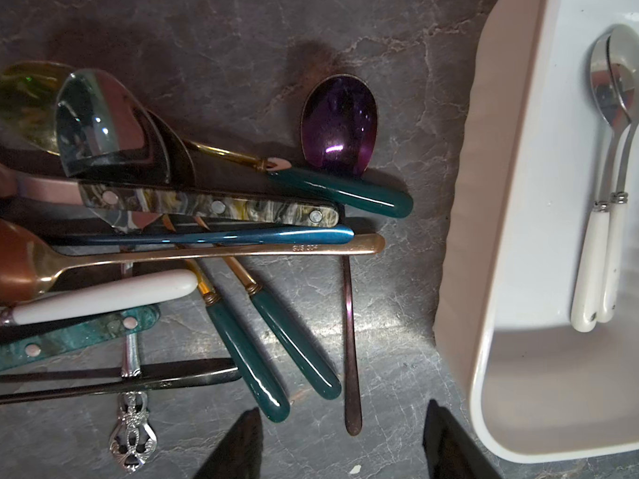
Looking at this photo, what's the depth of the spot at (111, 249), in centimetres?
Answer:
Maybe 17 cm.
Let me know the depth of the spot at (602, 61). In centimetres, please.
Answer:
The camera is 17 cm from the spot at (602, 61).
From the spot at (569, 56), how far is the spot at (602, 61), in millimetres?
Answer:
It's about 20 mm.
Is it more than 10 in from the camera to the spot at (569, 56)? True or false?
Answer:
false
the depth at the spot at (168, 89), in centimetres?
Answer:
Looks like 16 cm.
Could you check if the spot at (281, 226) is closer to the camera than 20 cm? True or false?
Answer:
true
